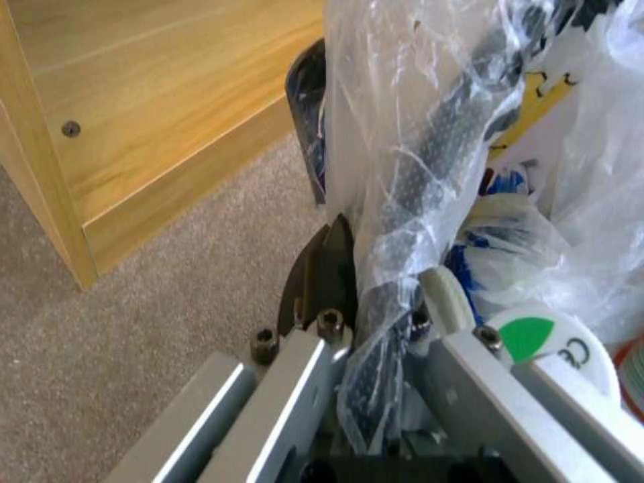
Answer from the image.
Do you think the surface at (x=142, y=78) or the bag liner near (x=430, y=133) is closer to the camera? Answer: The bag liner near (x=430, y=133).
For my depth test, please say which of the surface at (x=229, y=61) and the surface at (x=411, y=187) is the farther object. Answer: The surface at (x=229, y=61).
depth check: the surface at (x=92, y=83) vs the surface at (x=272, y=189), which is farther Answer: The surface at (x=272, y=189).
How far apart are the surface at (x=142, y=78) and the bag liner near (x=430, y=133) in real space, point to point? Answer: Approximately 359 mm.
What's the distance to the surface at (x=198, y=340) from the camera position? Answer: Approximately 366 mm.
Work out how far the surface at (x=165, y=163) is from the camera's viewpoint. Answer: Approximately 324 mm.
